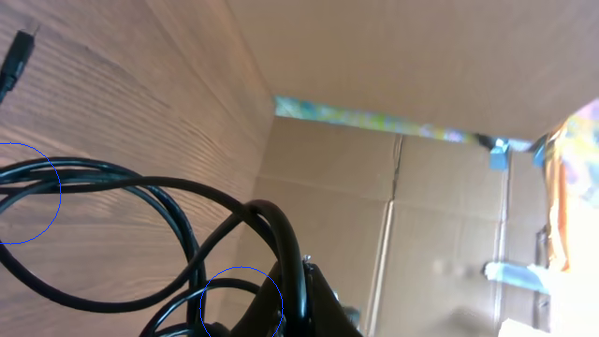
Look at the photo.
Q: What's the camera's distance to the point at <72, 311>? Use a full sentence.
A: The point at <72, 311> lies at roughly 15.4 inches from the camera.
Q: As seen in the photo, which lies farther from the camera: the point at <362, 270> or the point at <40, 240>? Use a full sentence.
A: Between the point at <362, 270> and the point at <40, 240>, the object deeper in the scene is the point at <362, 270>.
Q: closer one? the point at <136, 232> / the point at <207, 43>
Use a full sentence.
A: Between the point at <136, 232> and the point at <207, 43>, the lens is nearest to the point at <136, 232>.
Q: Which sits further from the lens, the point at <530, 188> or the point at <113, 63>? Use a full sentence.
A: Between the point at <113, 63> and the point at <530, 188>, the object deeper in the scene is the point at <530, 188>.
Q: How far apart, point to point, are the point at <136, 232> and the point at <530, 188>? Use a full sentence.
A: A string stretched from the point at <136, 232> to the point at <530, 188> would measure 37.8 inches.
